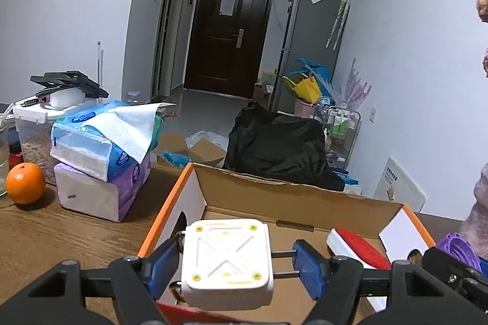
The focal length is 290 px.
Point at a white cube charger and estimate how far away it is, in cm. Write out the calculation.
Pixel: (226, 269)
Edges: (182, 266), (271, 263)
Span in the image = √((271 − 182)² + (266 − 263)²) = 89 px
True span ≈ 3.9 cm
Depth = focal length × true span / span in the image = 290 × 3.9 / 89 = 12.7 cm
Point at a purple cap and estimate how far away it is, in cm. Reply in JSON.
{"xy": [453, 245], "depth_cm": 15.7}
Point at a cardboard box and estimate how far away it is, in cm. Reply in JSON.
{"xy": [294, 212], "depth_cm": 39.6}
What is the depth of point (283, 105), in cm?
283.1
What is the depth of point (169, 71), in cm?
361.0
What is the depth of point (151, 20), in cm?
262.1
